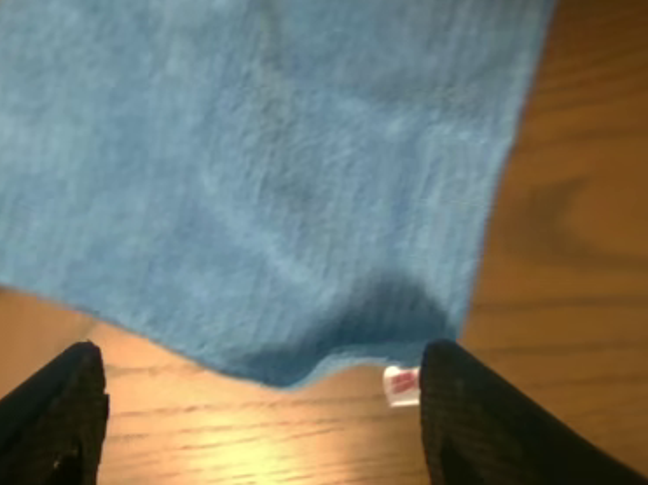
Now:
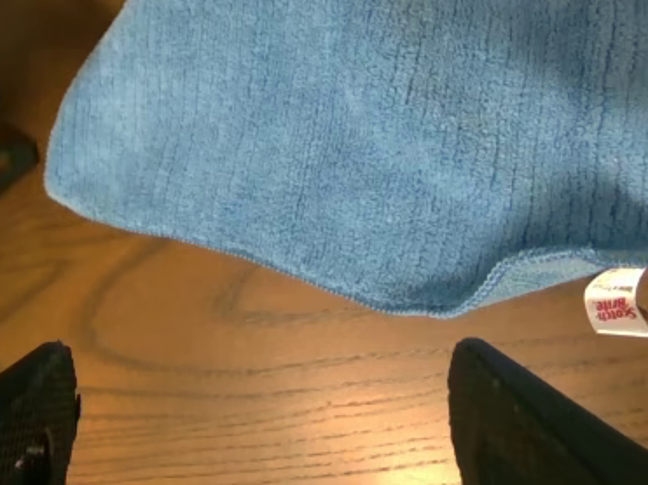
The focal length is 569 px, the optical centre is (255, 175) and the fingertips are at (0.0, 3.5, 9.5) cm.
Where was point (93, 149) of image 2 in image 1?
out of view
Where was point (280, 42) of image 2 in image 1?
[141, 111]
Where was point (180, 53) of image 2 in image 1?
[30, 102]
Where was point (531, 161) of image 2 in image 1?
[357, 257]
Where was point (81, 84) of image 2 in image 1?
out of view
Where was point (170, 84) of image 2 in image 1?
[15, 131]
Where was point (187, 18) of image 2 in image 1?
[40, 68]
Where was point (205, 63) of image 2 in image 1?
[57, 117]
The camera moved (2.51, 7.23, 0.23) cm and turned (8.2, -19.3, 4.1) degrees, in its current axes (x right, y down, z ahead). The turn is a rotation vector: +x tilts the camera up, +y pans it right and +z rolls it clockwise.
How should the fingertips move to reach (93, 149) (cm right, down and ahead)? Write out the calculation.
Match in image 1: out of view, so can't triangulate
Estimated depth ≈ 31.2 cm
Right of the camera = (x - centre x) · depth / focal length = (93 - 255) · 31.2 / 569 = -8.9 cm
Down from the camera = (y - centre y) · depth / focal length = (149 - 175) · 31.2 / 569 = -1.4 cm
Offset = (right, down, depth) - fingertips = (-8.9, -1.4, 31.2) - (0.0, 3.5, 9.5) = (-8.9, -4.9, 21.7) cm
Between the fingers? no
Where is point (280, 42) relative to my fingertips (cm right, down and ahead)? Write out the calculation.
Match in image 1: (141, 111)
Lens distortion: small
With the camera's turn undone = (141, 111) rotated by (-8.2, 19.3, -4.1) degrees = (334, 195)
Shift in y = 195 - 42 = 153 px
Pixels from centre = 195 - 175 = 20 px
Depth = (focal length · move down - pixels from centre · move ahead) / shift = (569 · 7.23 - 20 · 0.23) / 153 = (4113.87 - 4.6) / 153 = 4109.27 / 153 = 26.9 cm
Right of the camera = (x - centre x) · depth / focal length = (280 - 255) · 26.9 / 569 = 1.2 cm
Down from the camera = (y - centre y) · depth / focal length = (42 - 175) · 26.9 / 569 = -6.3 cm
Offset = (right, down, depth) - fingertips = (1.2, -6.3, 26.9) - (0.0, 3.5, 9.5) = (1.2, -9.8, 17.4) cm
Between the fingers? no
